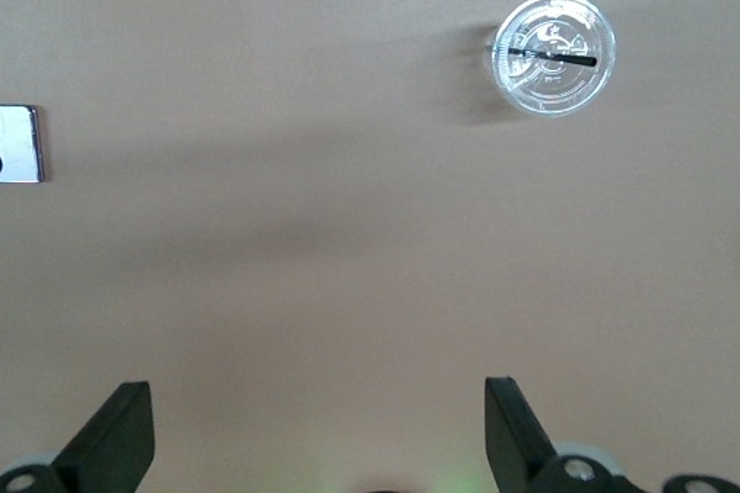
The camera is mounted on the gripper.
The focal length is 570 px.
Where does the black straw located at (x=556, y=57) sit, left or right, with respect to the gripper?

Right.

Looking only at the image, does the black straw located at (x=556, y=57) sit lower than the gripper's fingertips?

No.

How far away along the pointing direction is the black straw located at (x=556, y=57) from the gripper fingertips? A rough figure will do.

Roughly 12 in.

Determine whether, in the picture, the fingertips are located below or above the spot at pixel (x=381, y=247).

Below.

